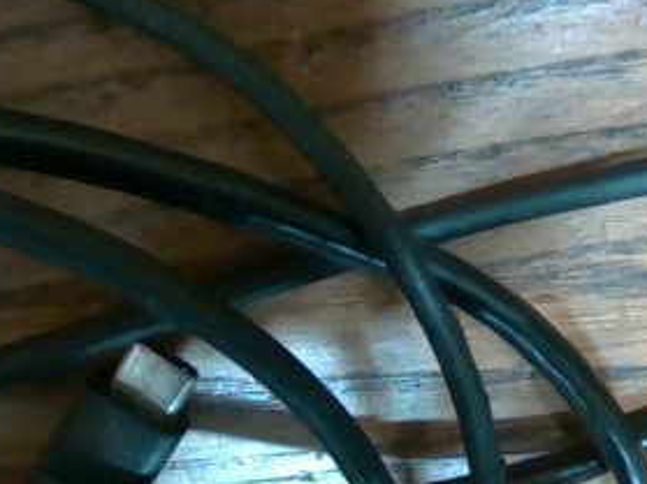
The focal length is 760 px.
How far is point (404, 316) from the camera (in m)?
0.089
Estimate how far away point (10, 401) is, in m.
0.087
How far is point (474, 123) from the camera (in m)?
0.079
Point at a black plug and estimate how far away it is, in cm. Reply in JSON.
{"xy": [121, 429], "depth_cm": 8.4}
